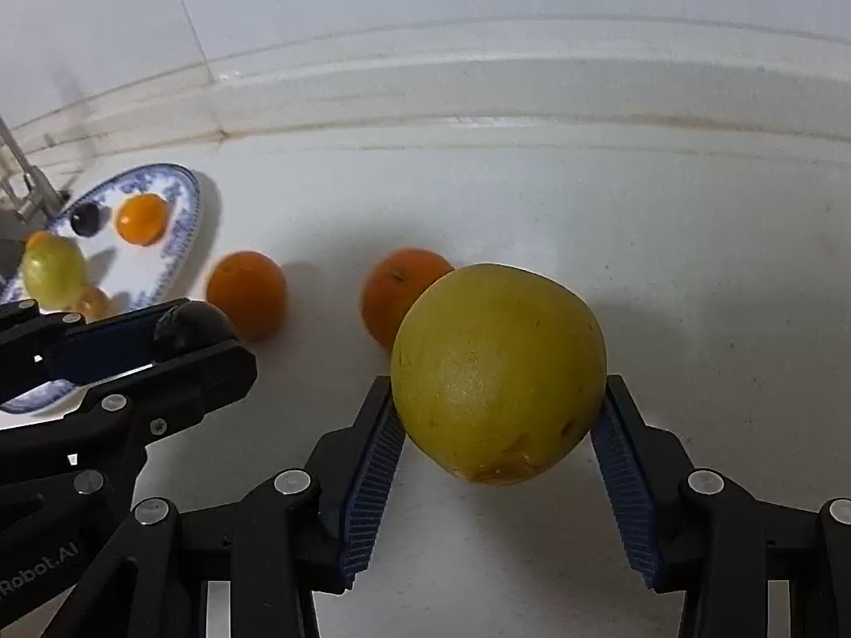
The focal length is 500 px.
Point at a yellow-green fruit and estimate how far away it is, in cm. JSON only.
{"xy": [496, 355], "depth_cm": 9.4}
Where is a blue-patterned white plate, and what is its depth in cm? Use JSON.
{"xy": [134, 275], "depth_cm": 24.8}
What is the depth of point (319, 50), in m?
0.306
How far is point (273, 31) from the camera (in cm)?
29.9
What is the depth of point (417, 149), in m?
0.301
